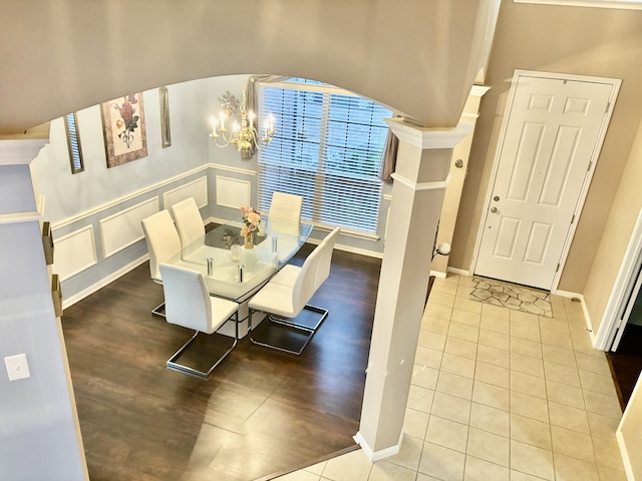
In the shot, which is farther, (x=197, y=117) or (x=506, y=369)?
(x=197, y=117)

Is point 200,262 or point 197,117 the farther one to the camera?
point 197,117

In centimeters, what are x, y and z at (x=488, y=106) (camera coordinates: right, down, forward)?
(180, -144, 505)

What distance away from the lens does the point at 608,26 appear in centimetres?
445

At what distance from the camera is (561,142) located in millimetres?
4934

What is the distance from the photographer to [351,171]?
6.07 m

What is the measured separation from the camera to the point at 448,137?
2326 millimetres

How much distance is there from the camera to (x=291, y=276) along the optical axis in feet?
15.5

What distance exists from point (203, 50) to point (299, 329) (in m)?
3.13

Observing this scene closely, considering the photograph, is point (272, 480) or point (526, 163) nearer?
point (272, 480)

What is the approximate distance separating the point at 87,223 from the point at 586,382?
16.3ft

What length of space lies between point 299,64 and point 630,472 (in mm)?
3403

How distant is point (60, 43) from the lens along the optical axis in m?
1.72

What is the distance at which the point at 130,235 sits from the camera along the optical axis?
17.8 ft

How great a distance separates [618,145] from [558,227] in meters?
1.02

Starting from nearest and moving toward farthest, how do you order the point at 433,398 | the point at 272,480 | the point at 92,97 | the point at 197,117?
1. the point at 92,97
2. the point at 272,480
3. the point at 433,398
4. the point at 197,117

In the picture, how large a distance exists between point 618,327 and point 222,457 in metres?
3.75

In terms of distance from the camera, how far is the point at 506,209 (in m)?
5.35

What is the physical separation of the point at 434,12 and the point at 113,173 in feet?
13.3

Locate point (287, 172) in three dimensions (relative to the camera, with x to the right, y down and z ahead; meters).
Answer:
(-0.46, -0.92, 6.39)

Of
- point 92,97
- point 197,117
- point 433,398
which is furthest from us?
point 197,117

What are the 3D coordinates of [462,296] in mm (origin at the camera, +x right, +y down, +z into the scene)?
(1616, 634, 5348)

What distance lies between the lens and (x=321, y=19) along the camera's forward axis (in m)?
2.04
